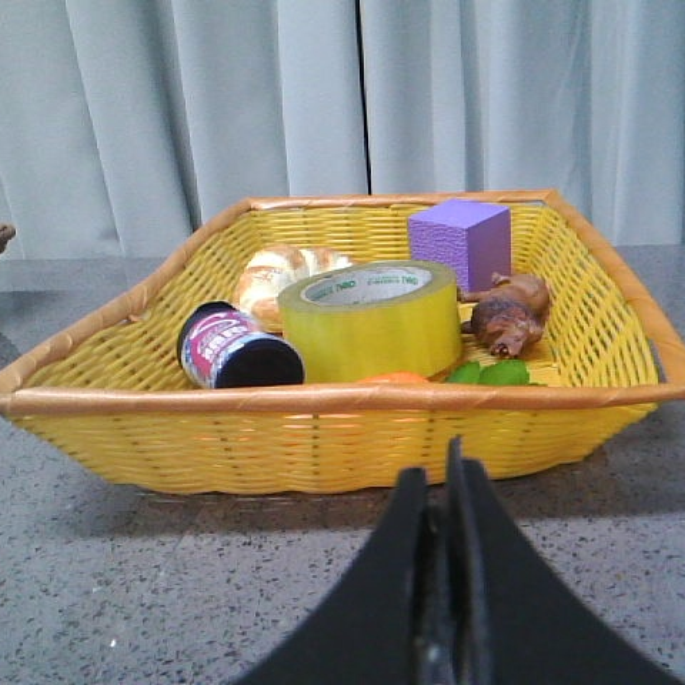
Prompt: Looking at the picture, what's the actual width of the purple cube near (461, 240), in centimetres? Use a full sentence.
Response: Width-wise, the purple cube near (461, 240) comes in at 8.1 cm.

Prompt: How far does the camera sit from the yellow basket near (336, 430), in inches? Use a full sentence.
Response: From the viewpoint of this photo, the yellow basket near (336, 430) is 10.8 in away.

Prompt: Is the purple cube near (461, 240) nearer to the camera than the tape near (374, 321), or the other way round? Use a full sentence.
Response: Of the tape near (374, 321) and the purple cube near (461, 240), the one in front from the camera's view is the tape.

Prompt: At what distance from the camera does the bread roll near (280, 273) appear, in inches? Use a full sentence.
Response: The range from the camera to the bread roll near (280, 273) is 19.6 in.

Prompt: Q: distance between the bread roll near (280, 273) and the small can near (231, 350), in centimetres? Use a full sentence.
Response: Between the bread roll near (280, 273) and the small can near (231, 350), the distance is 15.8 cm.

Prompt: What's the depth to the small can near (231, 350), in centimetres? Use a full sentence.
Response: The distance from the camera to the small can near (231, 350) is 34.8 cm.

